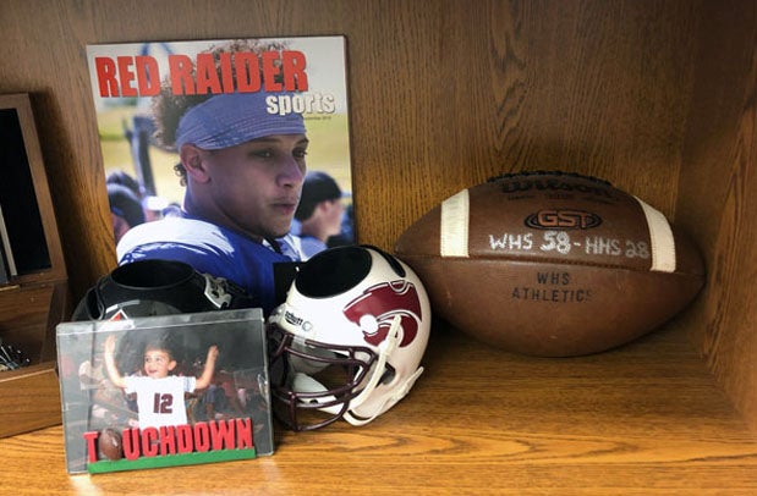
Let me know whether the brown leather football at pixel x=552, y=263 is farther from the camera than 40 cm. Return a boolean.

True

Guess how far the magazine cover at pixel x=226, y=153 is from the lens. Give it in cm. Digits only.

96.5

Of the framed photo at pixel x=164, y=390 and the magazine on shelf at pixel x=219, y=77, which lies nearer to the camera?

framed photo

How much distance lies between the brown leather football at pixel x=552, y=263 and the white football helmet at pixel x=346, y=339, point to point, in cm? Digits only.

17.6

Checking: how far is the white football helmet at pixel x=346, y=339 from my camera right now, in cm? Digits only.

84.0

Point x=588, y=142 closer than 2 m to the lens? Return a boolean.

True

